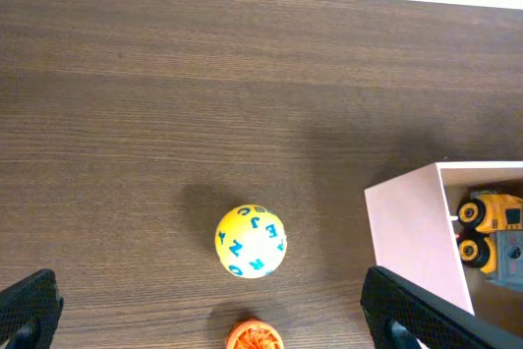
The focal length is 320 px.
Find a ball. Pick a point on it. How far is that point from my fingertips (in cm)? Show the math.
Where the fingertips would meet: at (212, 285), depth: about 9.5 cm
Ball: at (251, 240), depth: about 27.1 cm
Forward = object depth - fingertip depth = 27.1 - 9.5 = 17.6 cm
Right of the fingertips: about 3.1 cm
Down from the fingertips: about 2.3 cm
Total distance = sqrt(forward^2 + right^2 + down^2) = sqrt(17.6^2 + 3.1^2 + 2.3^2) = 18.0 cm
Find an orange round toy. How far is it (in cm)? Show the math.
Location: (254, 333)
Edges: (230, 334), (278, 334)
Apparent span = 278 - 230 = 48 px
True span: about 4.4 cm
Depth = focal length * true span / apparent span = 320 * 4.4 / 48 = 29.3 cm
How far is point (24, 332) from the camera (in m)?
0.080
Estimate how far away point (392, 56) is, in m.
0.431
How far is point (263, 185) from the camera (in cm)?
35.5
